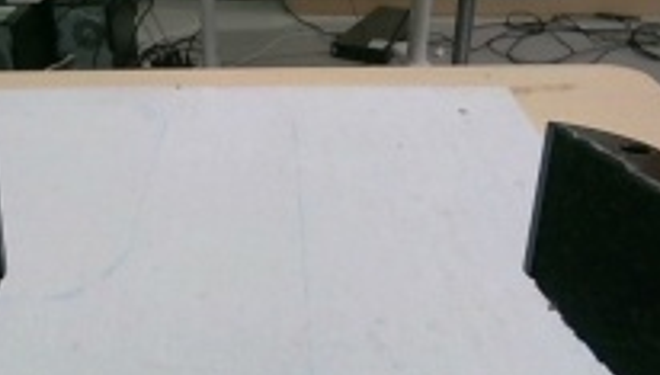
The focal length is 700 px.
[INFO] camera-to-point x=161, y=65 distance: 212.5 centimetres
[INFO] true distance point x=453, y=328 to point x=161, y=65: 200.0 centimetres
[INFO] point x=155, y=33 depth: 244.8 centimetres
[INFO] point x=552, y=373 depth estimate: 24.3 centimetres
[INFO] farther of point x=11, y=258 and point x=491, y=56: Point x=491, y=56
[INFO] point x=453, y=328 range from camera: 25.7 centimetres
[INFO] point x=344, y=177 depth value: 34.0 centimetres
